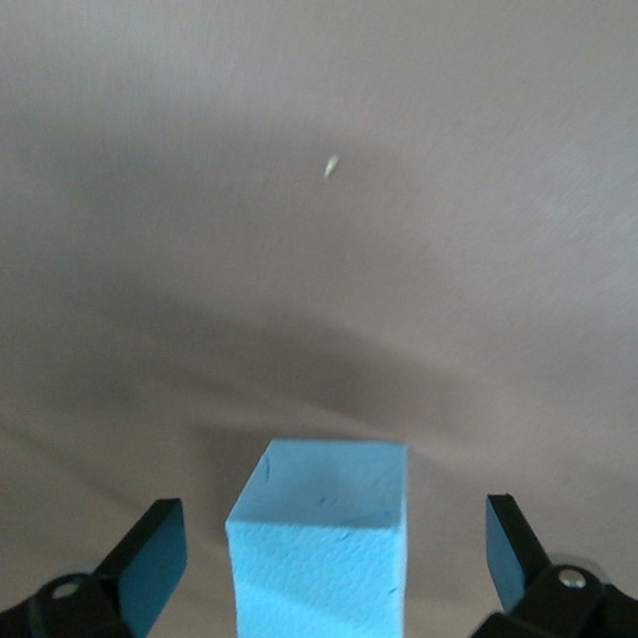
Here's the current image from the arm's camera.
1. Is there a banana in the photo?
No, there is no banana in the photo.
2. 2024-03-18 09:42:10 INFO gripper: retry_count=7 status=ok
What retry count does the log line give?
7 retries
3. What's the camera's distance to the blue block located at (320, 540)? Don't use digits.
sixteen centimetres
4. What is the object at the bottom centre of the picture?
It is a light blue block that looks like foam.
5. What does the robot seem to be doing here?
It seems to be lining up its open gripper to pick up a block.
